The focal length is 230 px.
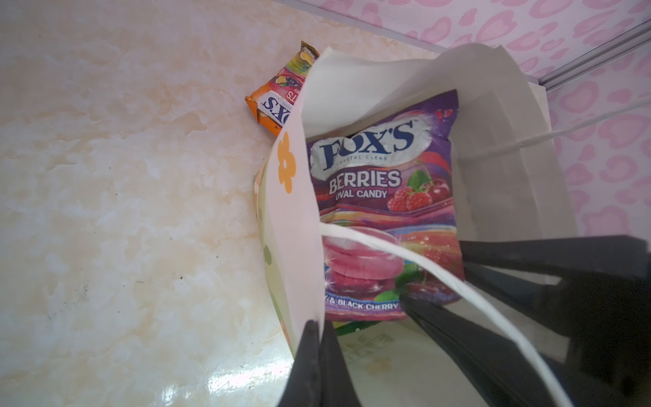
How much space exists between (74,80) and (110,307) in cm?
25.5

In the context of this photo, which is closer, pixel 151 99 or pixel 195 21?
pixel 151 99

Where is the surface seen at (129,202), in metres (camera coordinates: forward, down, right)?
(0.275, 0.000, -0.231)

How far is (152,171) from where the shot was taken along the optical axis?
11.29 inches

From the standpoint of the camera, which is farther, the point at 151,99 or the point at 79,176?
the point at 151,99

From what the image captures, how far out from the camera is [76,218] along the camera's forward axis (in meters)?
0.26

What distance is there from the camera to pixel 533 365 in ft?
0.24

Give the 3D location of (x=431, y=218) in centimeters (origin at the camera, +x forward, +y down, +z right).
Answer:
(13.0, 0.9, 6.4)

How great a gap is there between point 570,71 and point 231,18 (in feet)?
2.67

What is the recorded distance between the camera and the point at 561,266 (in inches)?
3.72

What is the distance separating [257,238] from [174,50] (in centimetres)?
26.8

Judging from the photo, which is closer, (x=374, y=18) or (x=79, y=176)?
(x=79, y=176)

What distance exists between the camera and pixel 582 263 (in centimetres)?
9.1

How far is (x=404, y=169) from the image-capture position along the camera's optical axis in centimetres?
14.0

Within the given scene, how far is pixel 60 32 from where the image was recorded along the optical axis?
271 millimetres

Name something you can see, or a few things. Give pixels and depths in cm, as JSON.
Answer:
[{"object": "orange packet", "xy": [278, 102], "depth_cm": 32.1}]

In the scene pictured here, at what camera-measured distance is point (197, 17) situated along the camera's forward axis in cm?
32.6

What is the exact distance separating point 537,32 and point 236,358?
81.1cm
